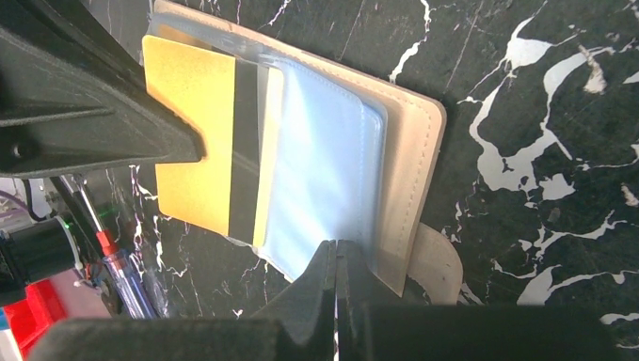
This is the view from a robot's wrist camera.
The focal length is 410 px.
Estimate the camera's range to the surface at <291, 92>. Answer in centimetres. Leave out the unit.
14.6

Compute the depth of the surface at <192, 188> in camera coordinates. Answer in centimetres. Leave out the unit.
18.3

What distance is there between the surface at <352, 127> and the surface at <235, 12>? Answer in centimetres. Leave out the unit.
7.6

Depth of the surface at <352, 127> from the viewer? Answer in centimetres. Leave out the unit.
12.9

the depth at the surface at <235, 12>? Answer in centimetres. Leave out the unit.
16.6

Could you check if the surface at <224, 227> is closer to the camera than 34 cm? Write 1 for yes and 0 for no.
1

